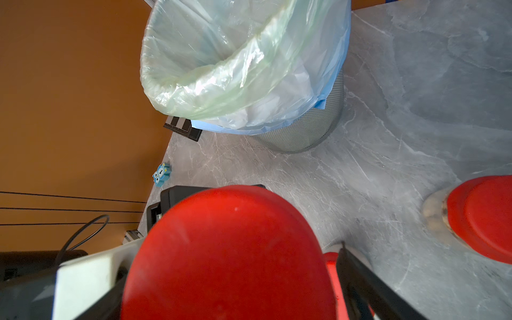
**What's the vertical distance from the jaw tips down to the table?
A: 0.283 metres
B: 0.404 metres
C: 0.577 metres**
A

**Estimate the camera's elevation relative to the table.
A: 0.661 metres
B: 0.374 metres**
B

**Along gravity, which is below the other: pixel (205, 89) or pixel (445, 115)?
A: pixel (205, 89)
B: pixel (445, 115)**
B

